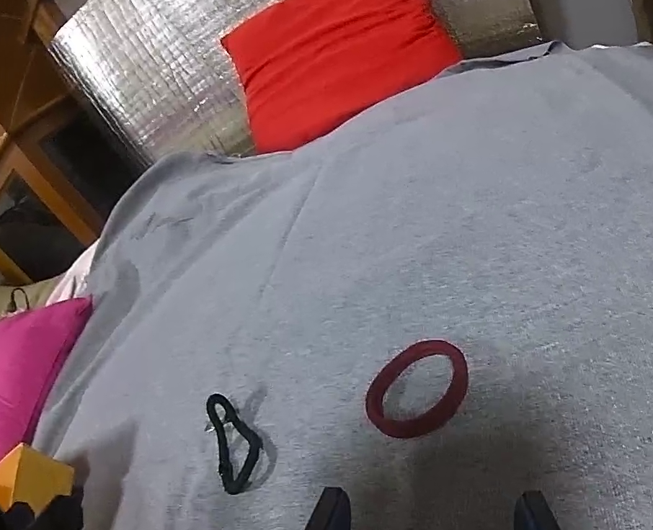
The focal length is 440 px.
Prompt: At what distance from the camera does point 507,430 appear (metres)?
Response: The depth is 0.156 m.

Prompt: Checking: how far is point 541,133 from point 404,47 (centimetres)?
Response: 46.9 cm

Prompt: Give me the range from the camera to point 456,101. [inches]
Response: 18.5 in.

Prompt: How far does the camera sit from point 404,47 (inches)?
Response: Depth: 27.4 in.

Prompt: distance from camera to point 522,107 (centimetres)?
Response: Looks like 37.3 cm.

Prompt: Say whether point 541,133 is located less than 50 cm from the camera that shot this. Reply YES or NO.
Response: YES

